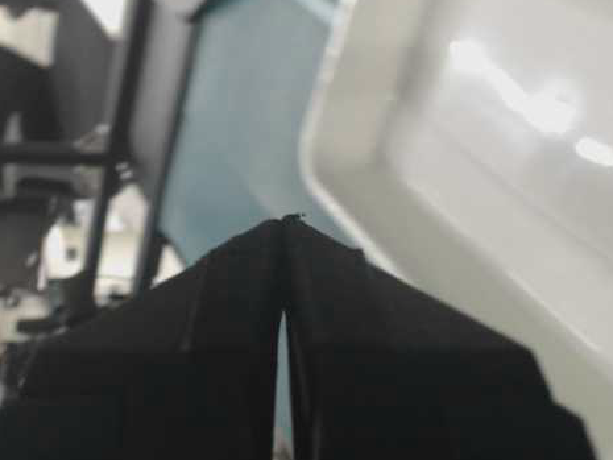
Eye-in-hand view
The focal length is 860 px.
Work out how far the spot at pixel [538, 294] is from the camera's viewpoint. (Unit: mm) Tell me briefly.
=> The depth at the spot at pixel [538, 294] is 400 millimetres.
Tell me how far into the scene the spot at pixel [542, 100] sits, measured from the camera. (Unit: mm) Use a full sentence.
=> The spot at pixel [542, 100] appears at a camera distance of 399 millimetres.
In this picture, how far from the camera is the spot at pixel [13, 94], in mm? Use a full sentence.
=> The distance from the camera to the spot at pixel [13, 94] is 2181 millimetres.
